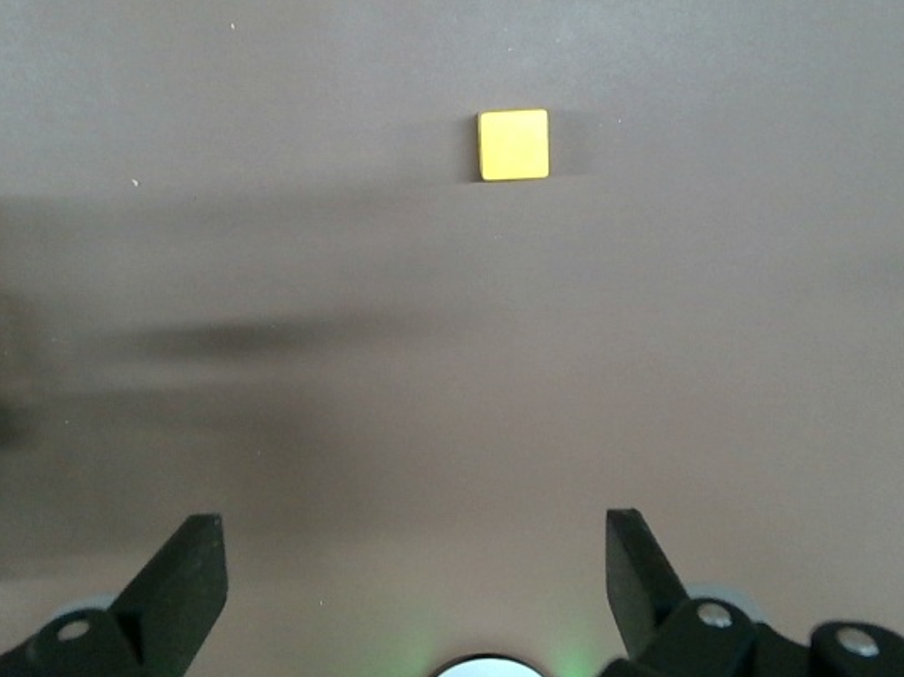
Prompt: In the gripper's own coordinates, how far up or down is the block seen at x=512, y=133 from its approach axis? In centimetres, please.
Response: 13.5 centimetres up

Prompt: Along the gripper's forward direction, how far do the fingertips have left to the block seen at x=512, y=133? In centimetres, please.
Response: About 33.5 centimetres

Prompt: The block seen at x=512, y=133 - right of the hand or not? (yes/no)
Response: Yes

